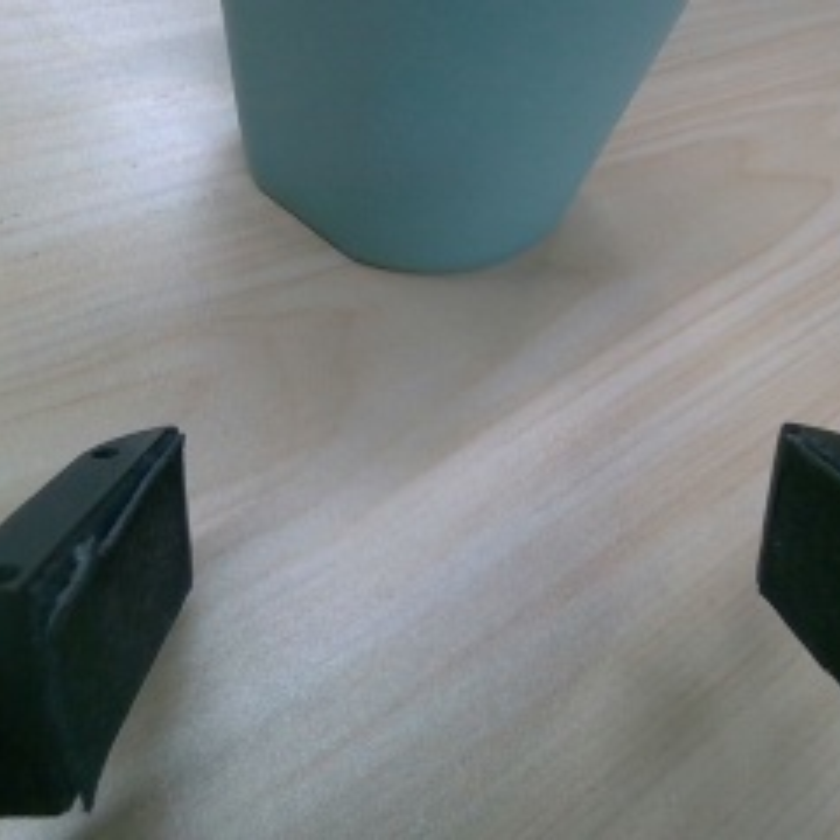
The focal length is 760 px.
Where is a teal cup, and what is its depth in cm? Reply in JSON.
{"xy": [432, 110], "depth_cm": 12.1}
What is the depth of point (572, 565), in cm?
12.0
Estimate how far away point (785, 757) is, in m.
0.109
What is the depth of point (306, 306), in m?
0.139
